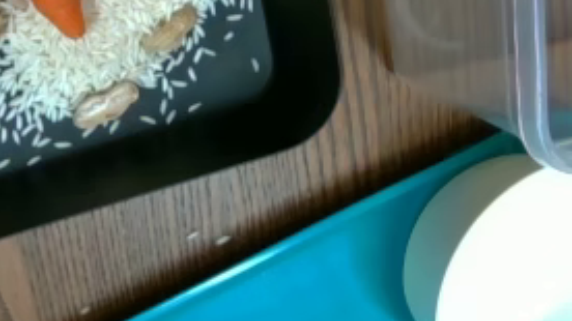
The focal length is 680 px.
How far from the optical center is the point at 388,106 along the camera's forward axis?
306 mm

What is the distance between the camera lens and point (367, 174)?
12.27 inches

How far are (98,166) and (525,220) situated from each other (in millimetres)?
203

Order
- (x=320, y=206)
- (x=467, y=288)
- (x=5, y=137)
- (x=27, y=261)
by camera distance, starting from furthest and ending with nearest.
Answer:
1. (x=467, y=288)
2. (x=320, y=206)
3. (x=27, y=261)
4. (x=5, y=137)

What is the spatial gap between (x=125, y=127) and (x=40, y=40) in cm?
4.8

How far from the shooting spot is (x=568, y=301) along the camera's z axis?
355 millimetres

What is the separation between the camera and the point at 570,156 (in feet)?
0.714

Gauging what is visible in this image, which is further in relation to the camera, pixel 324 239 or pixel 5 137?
pixel 324 239

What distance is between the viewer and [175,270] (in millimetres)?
290

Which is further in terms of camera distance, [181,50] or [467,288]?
[467,288]

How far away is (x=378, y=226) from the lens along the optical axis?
1.039 feet

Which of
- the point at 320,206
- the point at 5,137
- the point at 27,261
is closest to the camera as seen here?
the point at 5,137

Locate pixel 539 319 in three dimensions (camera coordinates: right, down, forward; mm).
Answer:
(119, 77, 357)

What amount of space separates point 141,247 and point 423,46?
13.8 cm

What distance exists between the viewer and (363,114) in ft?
0.992

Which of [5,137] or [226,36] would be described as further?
[226,36]

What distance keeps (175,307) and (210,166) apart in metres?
0.075

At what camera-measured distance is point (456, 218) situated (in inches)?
11.34

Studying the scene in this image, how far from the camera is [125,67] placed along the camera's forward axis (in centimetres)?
25.0

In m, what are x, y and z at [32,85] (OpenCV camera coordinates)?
(-0.095, -0.028, 0.240)

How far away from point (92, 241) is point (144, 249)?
0.023 meters

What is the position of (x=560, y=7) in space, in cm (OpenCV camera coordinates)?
(11.7, -6.8, 32.3)

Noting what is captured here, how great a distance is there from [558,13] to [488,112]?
11.3 centimetres
